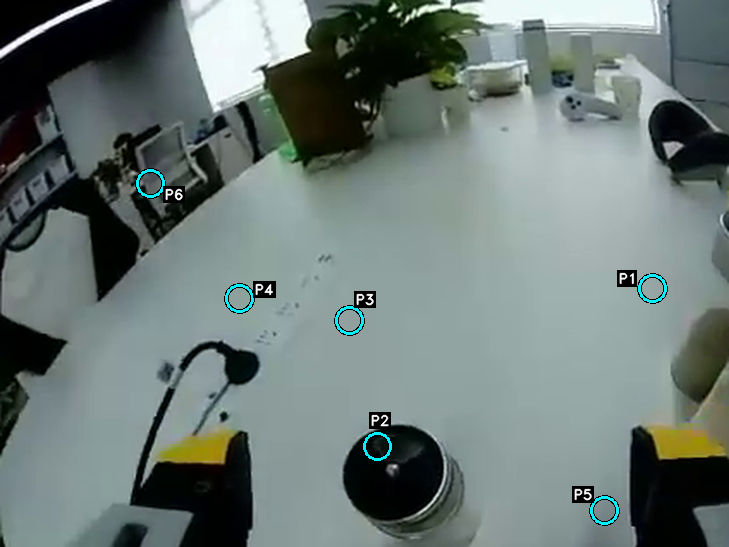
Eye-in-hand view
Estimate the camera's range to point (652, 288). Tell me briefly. By my estimate, point (652, 288) is 234 millimeters from the camera.
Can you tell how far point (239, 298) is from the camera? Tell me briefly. The scene depth at point (239, 298) is 441 millimeters.
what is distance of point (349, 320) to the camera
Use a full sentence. Relative to the camera, point (349, 320) sits at a depth of 340 millimeters.
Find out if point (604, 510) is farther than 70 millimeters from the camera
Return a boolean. true
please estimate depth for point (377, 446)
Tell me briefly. Along the camera's viewing axis, point (377, 446) is 135 millimeters out.
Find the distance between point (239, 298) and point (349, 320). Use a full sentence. The direct distance between point (239, 298) and point (349, 320) works out to 179 millimeters.
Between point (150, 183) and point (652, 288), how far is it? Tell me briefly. Going straight from point (652, 288) to point (150, 183) covers 2795 millimeters.
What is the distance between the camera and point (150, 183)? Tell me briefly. The depth of point (150, 183) is 2239 millimeters.
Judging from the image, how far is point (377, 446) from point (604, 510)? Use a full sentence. Taking depth into account, point (377, 446) and point (604, 510) are 138 millimeters apart.
